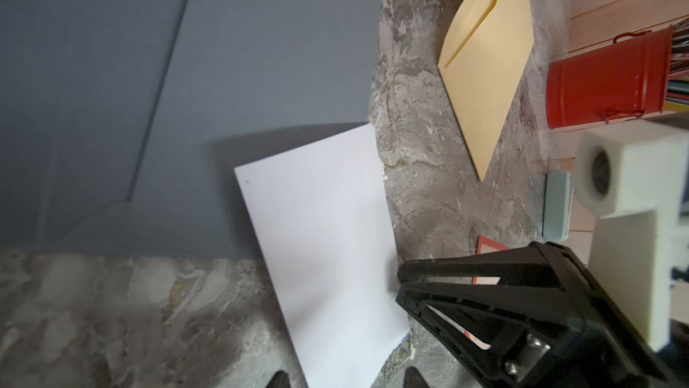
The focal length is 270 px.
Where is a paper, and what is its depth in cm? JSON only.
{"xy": [313, 191], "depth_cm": 12.0}
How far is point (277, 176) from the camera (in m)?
0.108
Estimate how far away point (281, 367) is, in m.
0.119
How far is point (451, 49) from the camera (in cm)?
19.3
